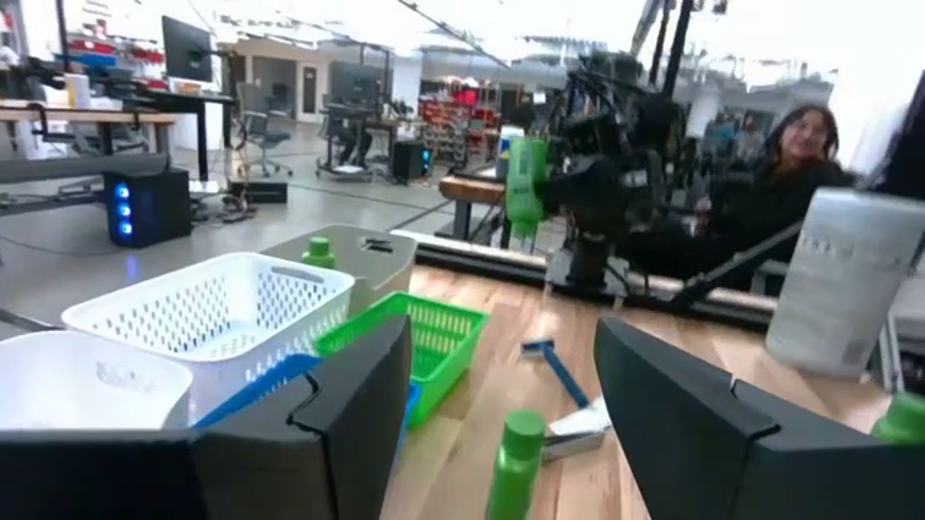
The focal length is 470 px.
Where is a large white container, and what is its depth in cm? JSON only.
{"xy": [862, 237], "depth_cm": 52.9}
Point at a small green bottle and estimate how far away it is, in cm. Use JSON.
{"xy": [518, 460], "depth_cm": 25.4}
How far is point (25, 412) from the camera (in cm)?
31.5
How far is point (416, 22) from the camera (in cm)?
443.4
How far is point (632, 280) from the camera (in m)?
0.758
